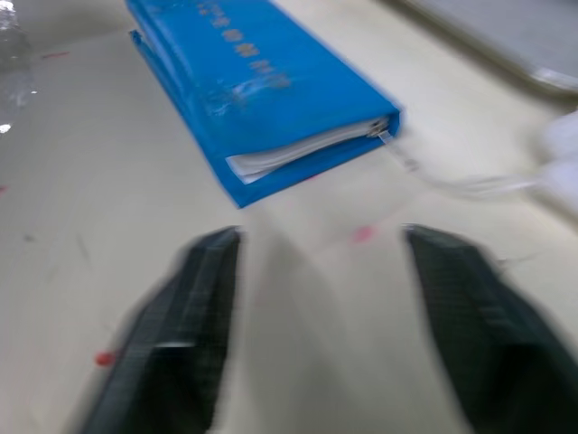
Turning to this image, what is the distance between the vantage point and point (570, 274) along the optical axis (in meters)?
0.12

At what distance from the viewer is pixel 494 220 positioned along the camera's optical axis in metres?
0.14

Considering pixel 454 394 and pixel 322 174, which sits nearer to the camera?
pixel 454 394

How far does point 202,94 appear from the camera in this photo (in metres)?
0.16

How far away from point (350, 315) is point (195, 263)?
6.4cm

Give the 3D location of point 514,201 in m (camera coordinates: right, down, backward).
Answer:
(0.093, -0.005, -0.144)

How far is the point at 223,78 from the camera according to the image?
0.17m

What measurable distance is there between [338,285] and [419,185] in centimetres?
6.2

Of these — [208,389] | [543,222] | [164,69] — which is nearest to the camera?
[208,389]

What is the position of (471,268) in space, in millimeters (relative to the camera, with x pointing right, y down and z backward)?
(38, 11, -72)

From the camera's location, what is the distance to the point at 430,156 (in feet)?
0.54

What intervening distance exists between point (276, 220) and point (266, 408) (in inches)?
2.80

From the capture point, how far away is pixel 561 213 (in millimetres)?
140

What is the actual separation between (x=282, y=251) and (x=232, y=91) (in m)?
0.08

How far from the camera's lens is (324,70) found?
0.563 ft

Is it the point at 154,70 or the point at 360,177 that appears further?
the point at 154,70

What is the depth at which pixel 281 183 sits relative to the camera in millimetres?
148

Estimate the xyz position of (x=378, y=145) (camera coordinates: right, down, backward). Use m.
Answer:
(0.042, -0.032, -0.164)

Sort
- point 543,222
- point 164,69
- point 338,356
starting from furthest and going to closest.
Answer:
point 164,69, point 543,222, point 338,356

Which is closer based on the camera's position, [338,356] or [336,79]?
[338,356]

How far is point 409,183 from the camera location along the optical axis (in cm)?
15.6

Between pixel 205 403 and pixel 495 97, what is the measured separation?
8.08 inches

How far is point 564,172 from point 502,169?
2.2 centimetres
